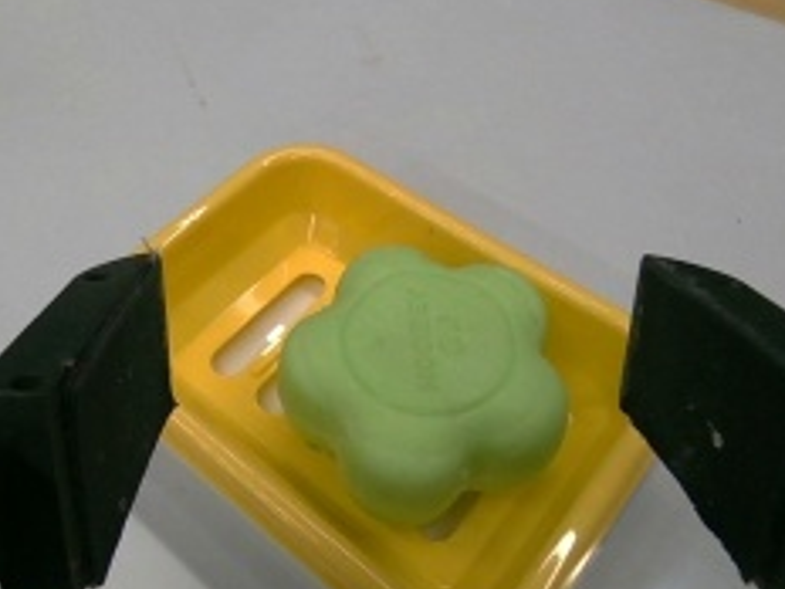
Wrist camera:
Measured across, the green flower soap seen at (x=424, y=377) comes to 2.3 inches.
